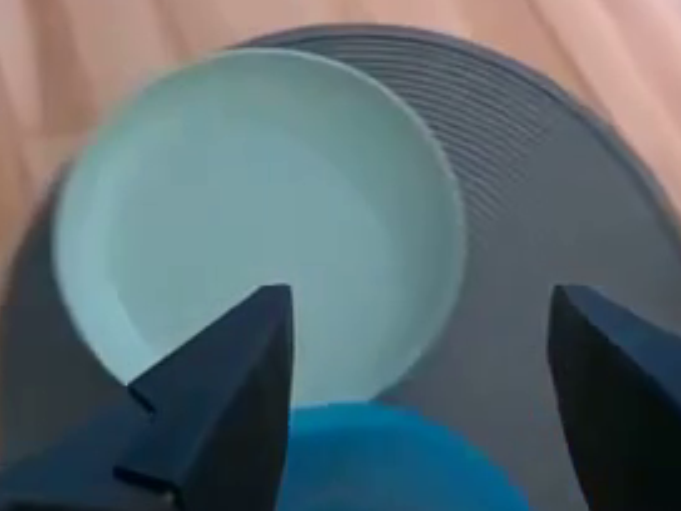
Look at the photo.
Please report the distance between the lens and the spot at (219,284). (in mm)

Somewhere near 427mm.

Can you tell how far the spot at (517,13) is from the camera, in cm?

50.7cm or so.

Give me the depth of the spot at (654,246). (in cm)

Looks like 46.1cm.

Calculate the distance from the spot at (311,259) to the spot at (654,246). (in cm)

Around 19.3cm, point to point.

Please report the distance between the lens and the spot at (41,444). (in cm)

40.3cm.

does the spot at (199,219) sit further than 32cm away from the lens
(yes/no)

Yes.

